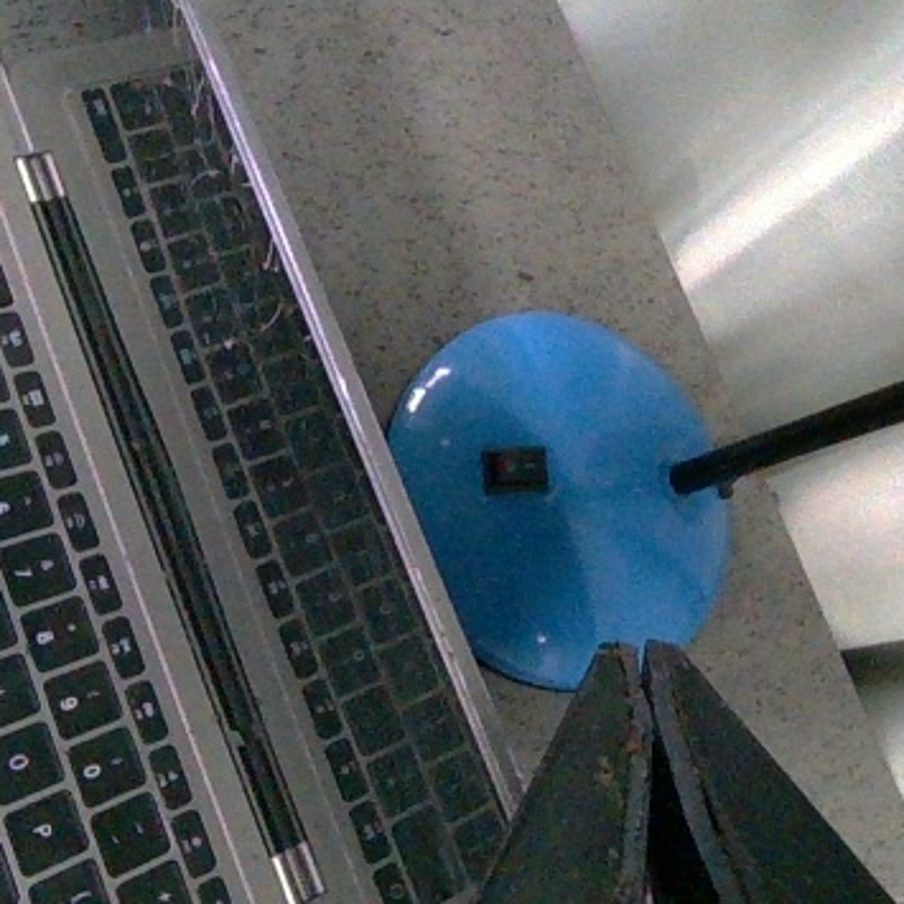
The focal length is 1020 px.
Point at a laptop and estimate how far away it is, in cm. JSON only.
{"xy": [105, 727], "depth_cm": 27.2}
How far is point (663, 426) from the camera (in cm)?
37.6
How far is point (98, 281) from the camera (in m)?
0.309
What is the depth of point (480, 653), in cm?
33.5
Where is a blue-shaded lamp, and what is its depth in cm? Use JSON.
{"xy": [541, 434], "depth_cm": 35.0}
